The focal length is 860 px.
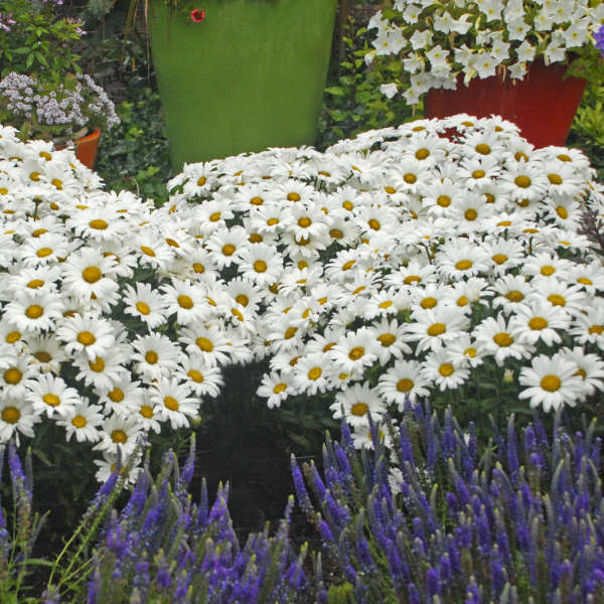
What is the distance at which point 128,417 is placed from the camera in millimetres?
2160

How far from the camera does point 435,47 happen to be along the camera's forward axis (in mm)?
4273

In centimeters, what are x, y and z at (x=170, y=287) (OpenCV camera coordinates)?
(-36, -4, 236)

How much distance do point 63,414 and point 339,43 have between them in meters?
4.99

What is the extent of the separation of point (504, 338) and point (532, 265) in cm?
29

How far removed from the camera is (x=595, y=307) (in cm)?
223

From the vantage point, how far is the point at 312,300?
2.54 metres

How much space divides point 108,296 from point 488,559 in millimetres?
1216

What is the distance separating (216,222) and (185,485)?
53.0 inches

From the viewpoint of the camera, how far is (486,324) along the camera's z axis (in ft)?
7.16

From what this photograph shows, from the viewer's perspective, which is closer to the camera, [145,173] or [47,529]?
[47,529]

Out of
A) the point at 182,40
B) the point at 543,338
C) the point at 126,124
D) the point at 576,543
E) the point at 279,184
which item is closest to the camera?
the point at 576,543

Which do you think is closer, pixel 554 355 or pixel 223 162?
pixel 554 355

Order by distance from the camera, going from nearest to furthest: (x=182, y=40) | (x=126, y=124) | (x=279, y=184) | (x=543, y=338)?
(x=543, y=338) → (x=279, y=184) → (x=182, y=40) → (x=126, y=124)

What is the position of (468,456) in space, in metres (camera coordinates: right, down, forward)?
(0.34, 0.32, 1.77)

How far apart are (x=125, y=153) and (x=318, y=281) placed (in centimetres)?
334

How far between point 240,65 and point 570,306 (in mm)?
2805

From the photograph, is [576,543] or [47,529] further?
[47,529]

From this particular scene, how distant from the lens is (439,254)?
100 inches

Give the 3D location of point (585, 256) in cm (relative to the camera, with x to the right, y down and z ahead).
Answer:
(91, -15, 276)

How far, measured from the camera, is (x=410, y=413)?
1919 millimetres

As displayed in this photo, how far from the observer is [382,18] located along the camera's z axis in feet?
14.8

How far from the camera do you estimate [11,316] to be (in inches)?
82.1
